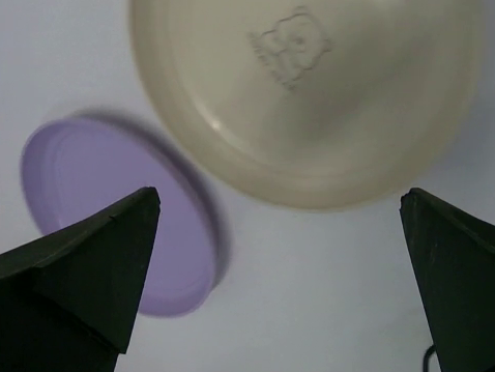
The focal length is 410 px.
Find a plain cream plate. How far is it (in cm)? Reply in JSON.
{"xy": [299, 38], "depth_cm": 23.3}
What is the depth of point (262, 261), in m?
0.327
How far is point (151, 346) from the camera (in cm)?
44.7
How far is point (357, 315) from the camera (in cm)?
31.2
